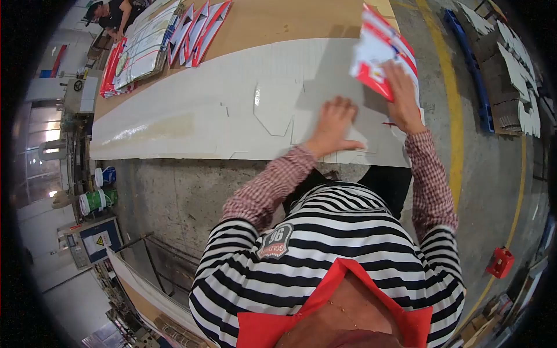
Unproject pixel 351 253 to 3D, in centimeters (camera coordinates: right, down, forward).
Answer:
(7.7, 9.7, 19.5)

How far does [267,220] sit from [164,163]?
1.787 meters

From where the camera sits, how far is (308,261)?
0.196 meters

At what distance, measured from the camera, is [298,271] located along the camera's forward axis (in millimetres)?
186

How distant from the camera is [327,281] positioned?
0.173 m

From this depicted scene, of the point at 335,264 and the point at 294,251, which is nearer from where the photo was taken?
the point at 335,264

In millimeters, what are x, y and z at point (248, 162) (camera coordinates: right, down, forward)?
(-303, -92, 1298)

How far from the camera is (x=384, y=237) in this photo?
0.660 ft

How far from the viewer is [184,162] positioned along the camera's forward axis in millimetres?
1506

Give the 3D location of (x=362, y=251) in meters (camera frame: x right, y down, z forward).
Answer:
(0.091, 0.094, 0.194)

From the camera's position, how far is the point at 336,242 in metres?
0.208

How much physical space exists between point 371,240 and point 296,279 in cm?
10.5

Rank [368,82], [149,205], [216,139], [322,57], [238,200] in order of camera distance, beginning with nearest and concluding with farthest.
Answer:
1. [368,82]
2. [238,200]
3. [322,57]
4. [216,139]
5. [149,205]

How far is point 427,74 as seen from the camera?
85.9 centimetres

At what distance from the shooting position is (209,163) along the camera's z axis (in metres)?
1.394

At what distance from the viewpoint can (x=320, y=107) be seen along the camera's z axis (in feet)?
1.414

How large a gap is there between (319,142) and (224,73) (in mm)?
399

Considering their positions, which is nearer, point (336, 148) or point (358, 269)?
point (358, 269)

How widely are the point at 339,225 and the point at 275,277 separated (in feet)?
0.350

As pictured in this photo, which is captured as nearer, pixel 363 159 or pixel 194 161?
pixel 363 159

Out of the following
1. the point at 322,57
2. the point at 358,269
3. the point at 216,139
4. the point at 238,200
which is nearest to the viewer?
the point at 358,269

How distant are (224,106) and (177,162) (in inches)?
54.50

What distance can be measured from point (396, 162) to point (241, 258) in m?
0.439
